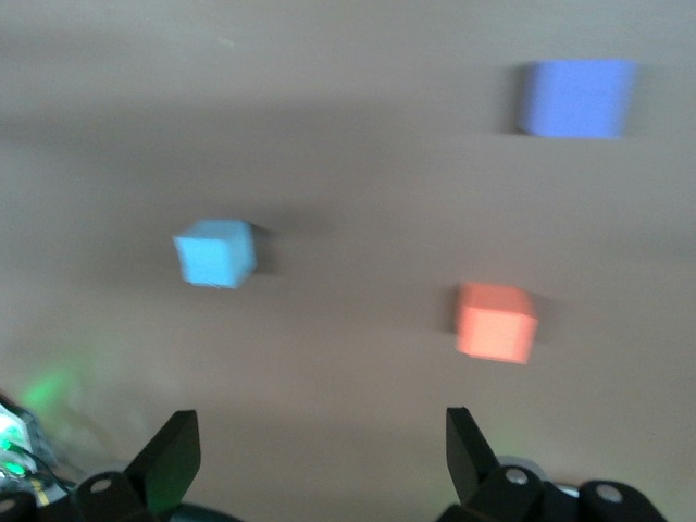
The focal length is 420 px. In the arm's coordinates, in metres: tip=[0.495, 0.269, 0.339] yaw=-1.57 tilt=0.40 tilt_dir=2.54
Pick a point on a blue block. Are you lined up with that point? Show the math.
Blue block: at (576, 98)
Spot straight below the gripper: (408, 188)
Error right in the image ≈ 0.140 m
Error up in the image ≈ 0.099 m
Image right, in the arm's axes = (cos(yaw), sin(yaw)) = (cos(-1.57), sin(-1.57)) = (0.001, -1.000)
Image up, in the arm's axes = (-sin(yaw), cos(yaw)) = (1.000, 0.001)
Move = error right * image right + error up * image up = 0.140 * (0.001, -1.000) + 0.099 * (1.000, 0.001) = (0.099, -0.140) m
Goal = tip + move = (0.495, 0.269) + (0.099, -0.140) = (0.594, 0.129) m
Distance to move = sqrt(0.099^2 + (-0.140)^2) = 0.171 m
Lined up (within 0.02 m)? 0.171 >= 0.02, so no
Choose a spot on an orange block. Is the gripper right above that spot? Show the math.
Orange block: at (496, 325)
Spot straight below the gripper: (408, 188)
Error right in the image ≈ 0.107 m
Error up in the image ≈ -0.130 m
Image right, in the arm's axes = (cos(yaw), sin(yaw)) = (cos(-1.57), sin(-1.57)) = (0.001, -1.000)
Image up, in the arm's axes = (-sin(yaw), cos(yaw)) = (1.000, 0.001)
Move = error right * image right + error up * image up = 0.107 * (0.001, -1.000) + (-0.130) * (1.000, 0.001) = (-0.130, -0.107) m
Goal = tip + move = (0.495, 0.269) + (-0.130, -0.107) = (0.365, 0.162) m
Distance to move = sqrt((-0.130)^2 + (-0.107)^2) = 0.168 m
Lined up (within 0.02 m)? 0.168 >= 0.02, so no
